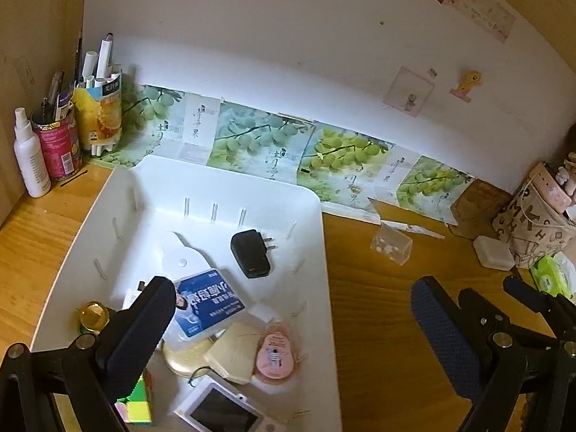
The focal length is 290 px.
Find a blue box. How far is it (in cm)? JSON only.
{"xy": [206, 303], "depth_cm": 24.6}
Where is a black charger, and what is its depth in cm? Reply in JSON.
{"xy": [250, 255], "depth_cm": 33.3}
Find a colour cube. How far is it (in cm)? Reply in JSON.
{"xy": [137, 402], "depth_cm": 15.5}
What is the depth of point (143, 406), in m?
0.155
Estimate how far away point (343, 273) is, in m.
0.382
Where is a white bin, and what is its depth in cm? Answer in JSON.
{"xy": [238, 179], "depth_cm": 33.6}
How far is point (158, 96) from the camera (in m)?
0.420
